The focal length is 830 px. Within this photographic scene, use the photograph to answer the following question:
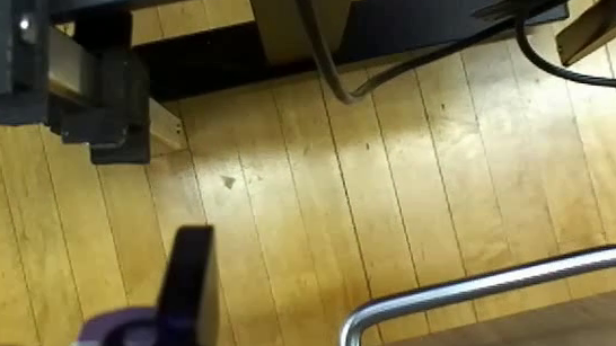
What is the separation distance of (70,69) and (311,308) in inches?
29.13

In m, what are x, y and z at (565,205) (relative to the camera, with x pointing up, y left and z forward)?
(-0.038, -0.303, 0.986)

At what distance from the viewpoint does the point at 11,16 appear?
0.21 meters

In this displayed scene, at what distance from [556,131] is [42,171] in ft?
2.03

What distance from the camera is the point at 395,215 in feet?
3.22

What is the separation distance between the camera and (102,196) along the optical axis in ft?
3.24

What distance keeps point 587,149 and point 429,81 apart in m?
0.20

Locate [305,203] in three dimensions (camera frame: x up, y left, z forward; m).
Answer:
(-0.036, 0.004, 0.982)

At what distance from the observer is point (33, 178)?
39.01 inches

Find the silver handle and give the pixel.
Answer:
[502,283]

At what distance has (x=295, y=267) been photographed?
97.5 cm

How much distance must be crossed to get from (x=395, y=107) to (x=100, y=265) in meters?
0.40

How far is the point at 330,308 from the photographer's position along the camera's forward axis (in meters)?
0.97

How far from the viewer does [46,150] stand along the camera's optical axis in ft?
3.26

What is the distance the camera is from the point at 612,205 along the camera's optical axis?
988 millimetres
